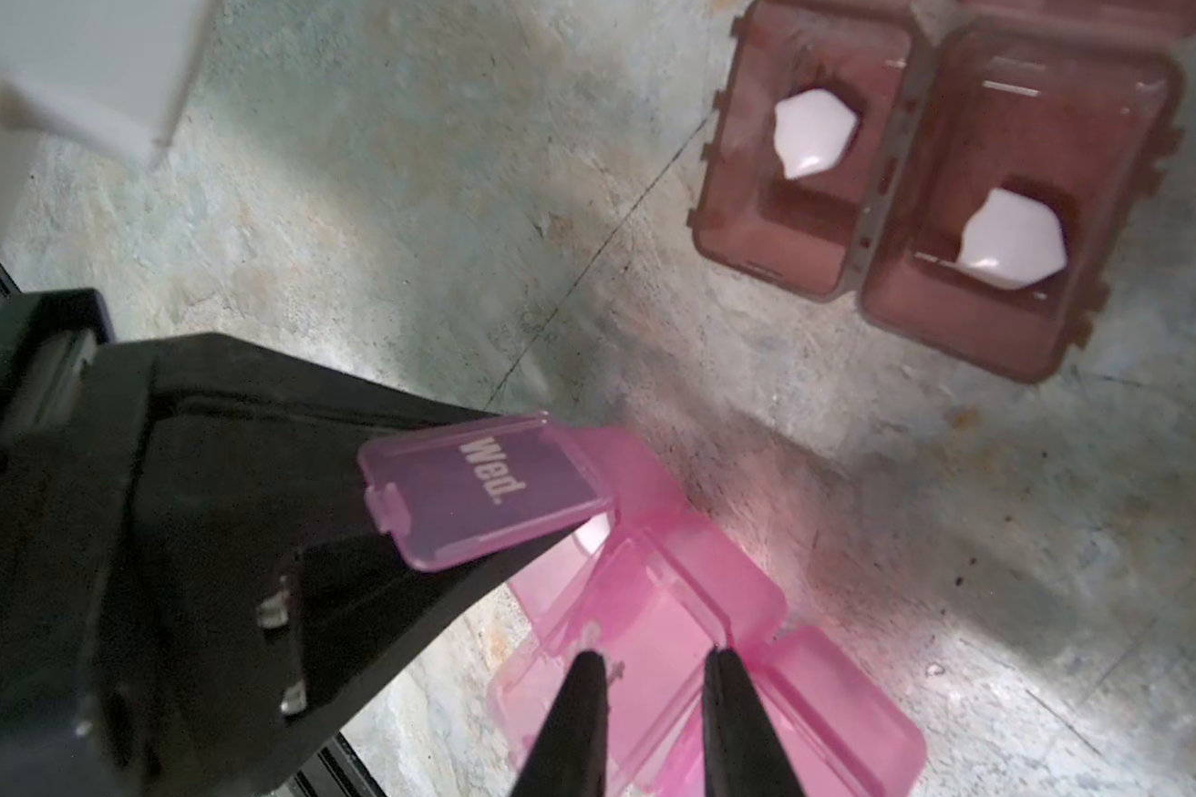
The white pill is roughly 0.014 m across.
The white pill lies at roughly 0.105 m from the camera.
